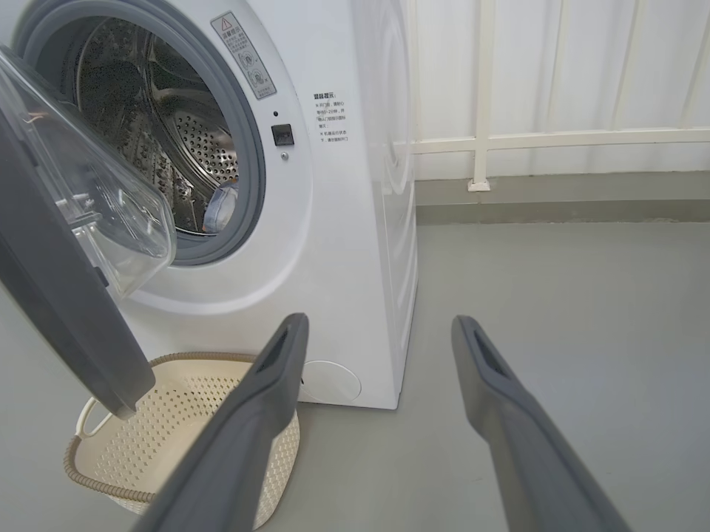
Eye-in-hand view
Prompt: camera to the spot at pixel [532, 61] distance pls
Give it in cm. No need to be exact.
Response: 102 centimeters

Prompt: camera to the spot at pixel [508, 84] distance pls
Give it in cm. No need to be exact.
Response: 106 centimeters

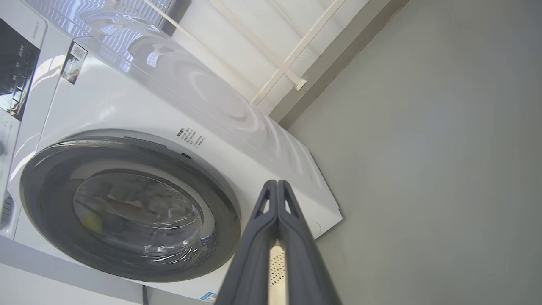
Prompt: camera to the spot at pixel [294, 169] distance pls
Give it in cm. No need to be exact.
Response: 57 centimeters

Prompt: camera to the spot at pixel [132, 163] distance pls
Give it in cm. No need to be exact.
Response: 39 centimeters

